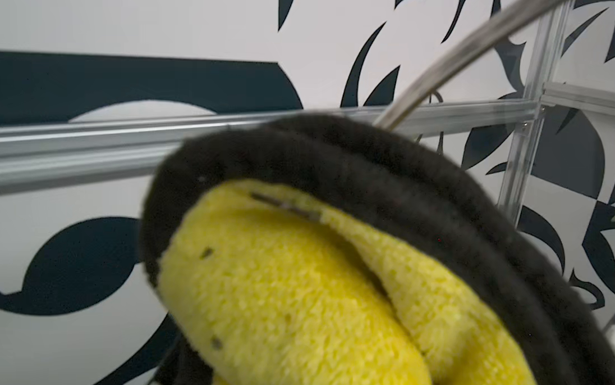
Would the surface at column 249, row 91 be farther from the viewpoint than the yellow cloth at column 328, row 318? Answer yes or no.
Yes

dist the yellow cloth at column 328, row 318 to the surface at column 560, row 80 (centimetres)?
70.3 centimetres

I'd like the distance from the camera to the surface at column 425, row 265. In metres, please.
0.067 metres

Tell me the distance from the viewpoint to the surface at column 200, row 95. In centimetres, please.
36.6 centimetres

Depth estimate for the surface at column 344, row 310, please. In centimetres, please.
7.0 centimetres

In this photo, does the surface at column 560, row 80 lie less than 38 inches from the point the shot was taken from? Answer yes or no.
Yes

